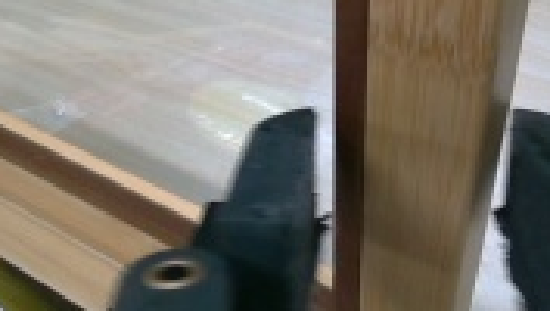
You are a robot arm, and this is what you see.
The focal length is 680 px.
Could you figure out which of the spot at pixel x=290, y=35 and the spot at pixel x=66, y=181 is farther away?
The spot at pixel x=290, y=35 sits farther back.
What is the depth value of the spot at pixel x=508, y=293 (inches)?
8.7 inches.
i need the depth for the spot at pixel x=41, y=135
Report lengths in inches.
It's 7.3 inches away.
What is the depth value of the spot at pixel x=76, y=41 (inches)?
13.3 inches or so.
Please tell me the depth of the spot at pixel x=461, y=10 as seen from the camera. Report lengths in inches.
Maybe 2.6 inches.
Report the depth value at the spot at pixel x=268, y=191. Report lengths in inches.
Close to 3.0 inches.
How far does the spot at pixel x=461, y=10 sit from the spot at pixel x=66, y=181 (inches)?
5.2 inches
